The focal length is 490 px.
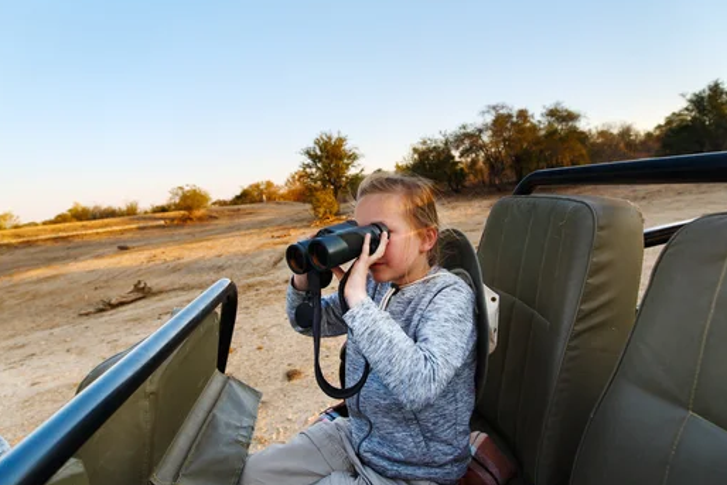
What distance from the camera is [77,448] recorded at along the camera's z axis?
0.77 metres

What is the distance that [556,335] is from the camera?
1.35m

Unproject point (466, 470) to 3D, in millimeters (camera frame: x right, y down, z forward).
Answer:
(301, 666, 1447)

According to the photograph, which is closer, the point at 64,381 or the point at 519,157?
the point at 64,381

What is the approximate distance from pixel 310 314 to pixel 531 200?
34.1 inches

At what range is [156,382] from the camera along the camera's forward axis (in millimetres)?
1164

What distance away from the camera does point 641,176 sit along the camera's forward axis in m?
1.27

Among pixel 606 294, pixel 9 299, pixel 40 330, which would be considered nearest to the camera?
pixel 606 294

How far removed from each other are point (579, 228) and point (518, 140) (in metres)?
14.3

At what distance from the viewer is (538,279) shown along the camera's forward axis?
1.53 meters

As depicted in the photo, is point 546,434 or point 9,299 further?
point 9,299

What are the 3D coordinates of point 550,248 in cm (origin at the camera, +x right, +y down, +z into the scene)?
(57, 2, 148)

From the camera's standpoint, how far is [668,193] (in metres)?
12.3

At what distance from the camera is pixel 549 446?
1.32 m

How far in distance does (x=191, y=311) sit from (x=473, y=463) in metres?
0.93

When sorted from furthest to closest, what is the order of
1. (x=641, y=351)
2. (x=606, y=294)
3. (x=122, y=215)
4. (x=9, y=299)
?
(x=122, y=215) > (x=9, y=299) > (x=606, y=294) > (x=641, y=351)

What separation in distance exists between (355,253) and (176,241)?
15.0 meters

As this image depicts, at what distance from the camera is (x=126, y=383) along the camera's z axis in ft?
2.99

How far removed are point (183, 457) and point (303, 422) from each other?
1921 mm

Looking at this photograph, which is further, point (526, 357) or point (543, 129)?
point (543, 129)

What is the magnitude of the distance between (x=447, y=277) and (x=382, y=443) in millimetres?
514

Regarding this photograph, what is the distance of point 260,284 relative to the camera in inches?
294

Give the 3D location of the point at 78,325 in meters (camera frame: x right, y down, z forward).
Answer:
(-3.93, 1.15, 6.83)
